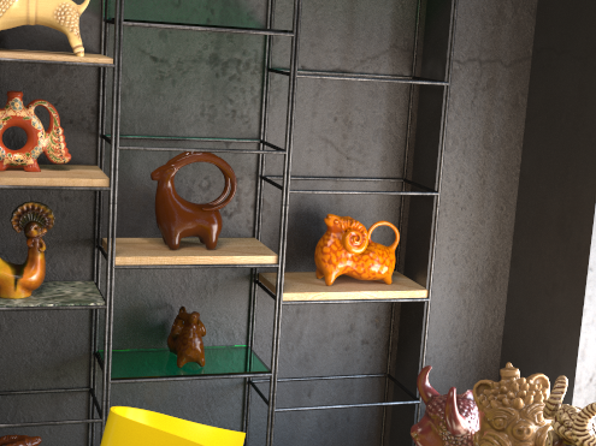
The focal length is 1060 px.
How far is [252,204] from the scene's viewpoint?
336 centimetres

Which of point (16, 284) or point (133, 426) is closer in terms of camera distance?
point (133, 426)

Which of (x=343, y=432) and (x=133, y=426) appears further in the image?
(x=343, y=432)

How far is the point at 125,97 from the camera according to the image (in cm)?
317

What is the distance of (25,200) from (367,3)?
1.21 metres

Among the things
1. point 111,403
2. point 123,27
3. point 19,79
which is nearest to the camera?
point 123,27

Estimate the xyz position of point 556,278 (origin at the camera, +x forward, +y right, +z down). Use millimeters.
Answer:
(3217, 786, 168)

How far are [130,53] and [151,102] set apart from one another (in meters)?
0.16

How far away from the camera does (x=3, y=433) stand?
3.26 m

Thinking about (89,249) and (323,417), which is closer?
(89,249)

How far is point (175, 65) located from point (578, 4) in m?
1.21

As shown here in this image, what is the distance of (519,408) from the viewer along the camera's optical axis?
222 cm

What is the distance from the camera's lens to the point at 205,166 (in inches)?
129

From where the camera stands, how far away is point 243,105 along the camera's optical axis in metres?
3.29

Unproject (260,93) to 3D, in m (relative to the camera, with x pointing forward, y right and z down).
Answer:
(3.30, -0.12, -0.40)

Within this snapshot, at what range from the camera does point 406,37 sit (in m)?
3.41

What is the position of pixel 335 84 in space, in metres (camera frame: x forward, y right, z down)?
(3.37, 0.12, -0.44)

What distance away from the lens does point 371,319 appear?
3571mm

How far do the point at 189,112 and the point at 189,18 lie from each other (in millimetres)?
280

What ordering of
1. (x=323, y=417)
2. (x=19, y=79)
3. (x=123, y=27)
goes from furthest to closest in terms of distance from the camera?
(x=323, y=417) > (x=19, y=79) > (x=123, y=27)

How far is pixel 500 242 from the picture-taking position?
346 centimetres

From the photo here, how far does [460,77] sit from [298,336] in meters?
0.99

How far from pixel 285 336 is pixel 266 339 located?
2.6 inches
